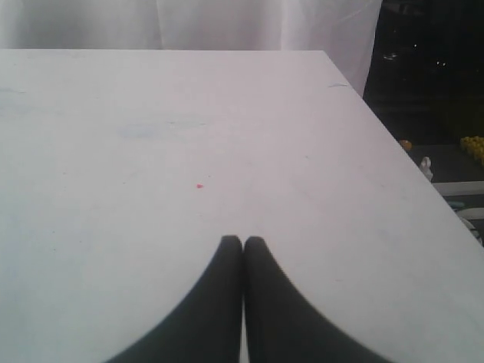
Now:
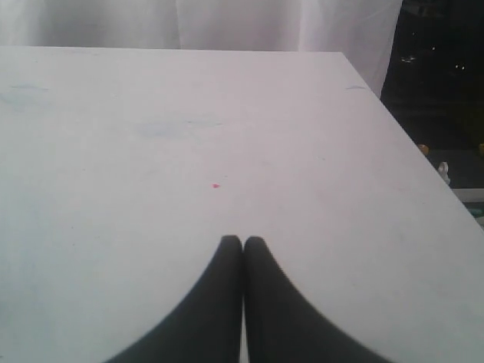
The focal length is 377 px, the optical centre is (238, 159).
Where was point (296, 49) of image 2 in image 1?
[279, 48]
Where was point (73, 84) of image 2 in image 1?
[52, 87]
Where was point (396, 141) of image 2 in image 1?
[378, 138]
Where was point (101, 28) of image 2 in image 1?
[81, 29]
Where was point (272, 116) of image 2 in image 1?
[256, 115]
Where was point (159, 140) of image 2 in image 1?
[142, 142]
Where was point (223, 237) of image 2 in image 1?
on the gripper
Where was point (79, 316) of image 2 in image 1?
[62, 324]
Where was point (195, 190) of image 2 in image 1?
[179, 192]
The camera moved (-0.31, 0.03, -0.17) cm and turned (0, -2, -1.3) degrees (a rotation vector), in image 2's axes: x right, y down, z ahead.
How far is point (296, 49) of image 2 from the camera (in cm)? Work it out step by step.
Same point in image 1: (279, 48)
Lens distortion: small
Without the rotation = (279, 48) rotated by (0, 2, 1.3) degrees = (295, 49)
Shift in x = 295 - 296 = -1 px, too small to triangulate
Depth by eye: about 77.1 cm
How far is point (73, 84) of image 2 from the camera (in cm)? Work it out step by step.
Same point in image 1: (52, 87)
Lens distortion: small
Without the rotation = (52, 87) rotated by (0, 2, 1.3) degrees = (70, 84)
Shift in x = 70 - 73 = -3 px, too small to triangulate
Depth by eye: about 59.3 cm
